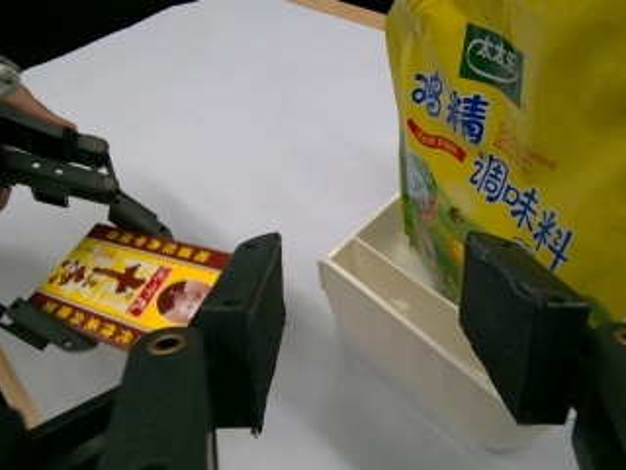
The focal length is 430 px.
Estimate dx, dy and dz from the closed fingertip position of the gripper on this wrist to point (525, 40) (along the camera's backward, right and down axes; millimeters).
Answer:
(-12, 49, -65)

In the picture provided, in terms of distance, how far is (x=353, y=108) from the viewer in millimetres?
435

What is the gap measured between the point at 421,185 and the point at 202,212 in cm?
20.8

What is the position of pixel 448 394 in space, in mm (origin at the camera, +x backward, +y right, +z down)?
(-192, 63, 73)

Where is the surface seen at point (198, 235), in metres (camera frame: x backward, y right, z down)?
(-0.347, -0.091, 0.001)

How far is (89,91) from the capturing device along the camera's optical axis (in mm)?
515

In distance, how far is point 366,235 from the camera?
26.8 cm

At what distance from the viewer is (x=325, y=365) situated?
26.4 cm

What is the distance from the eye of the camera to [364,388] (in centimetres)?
25.1

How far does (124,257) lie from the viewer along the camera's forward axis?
0.738 ft

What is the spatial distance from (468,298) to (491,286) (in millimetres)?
12

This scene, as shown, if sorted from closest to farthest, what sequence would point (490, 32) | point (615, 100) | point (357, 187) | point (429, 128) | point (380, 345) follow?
point (615, 100), point (490, 32), point (429, 128), point (380, 345), point (357, 187)

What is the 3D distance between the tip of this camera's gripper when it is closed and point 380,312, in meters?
0.09

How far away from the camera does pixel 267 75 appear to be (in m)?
0.50

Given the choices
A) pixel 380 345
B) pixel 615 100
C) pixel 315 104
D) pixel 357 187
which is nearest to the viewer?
pixel 615 100

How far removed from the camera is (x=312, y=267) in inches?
12.34

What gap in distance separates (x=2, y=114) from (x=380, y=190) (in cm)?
25.2

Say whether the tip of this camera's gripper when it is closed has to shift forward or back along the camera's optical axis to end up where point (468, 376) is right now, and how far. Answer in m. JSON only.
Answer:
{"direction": "forward", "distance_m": 0.048}

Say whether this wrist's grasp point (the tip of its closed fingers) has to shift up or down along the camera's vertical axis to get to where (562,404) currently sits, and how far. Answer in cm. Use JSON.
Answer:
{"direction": "down", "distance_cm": 2.3}

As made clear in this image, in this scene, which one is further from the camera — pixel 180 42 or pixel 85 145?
pixel 180 42

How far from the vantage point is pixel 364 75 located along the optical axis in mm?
474

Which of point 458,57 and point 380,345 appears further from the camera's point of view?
point 380,345

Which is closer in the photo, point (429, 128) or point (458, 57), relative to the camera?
point (458, 57)

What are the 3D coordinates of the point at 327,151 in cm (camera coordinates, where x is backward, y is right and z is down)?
(-39.5, 1.4, -7.7)

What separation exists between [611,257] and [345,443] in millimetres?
170

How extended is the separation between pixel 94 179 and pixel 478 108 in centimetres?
19.0

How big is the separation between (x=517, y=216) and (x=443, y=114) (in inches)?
2.16
